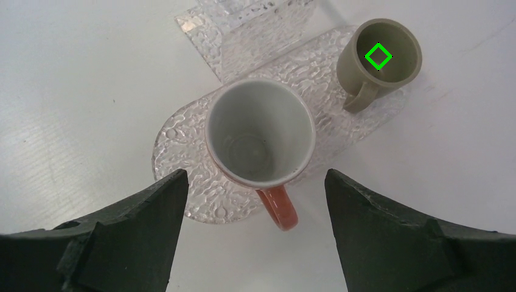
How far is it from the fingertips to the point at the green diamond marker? approximately 19.8 centimeters
